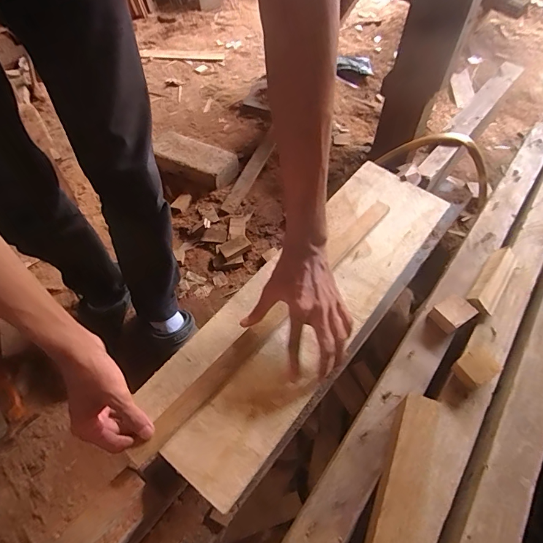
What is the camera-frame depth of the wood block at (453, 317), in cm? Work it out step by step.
Edges: (435, 324), (468, 300)
True size across the view ≈ 5.7 cm
Size in pixels = √((468 − 435)² + (324 − 300)²) = 41 px
Focal length ≈ 380 px
Distance = focal length × true size / size in pixels = 380 × 5.7 / 41 = 52.8 cm
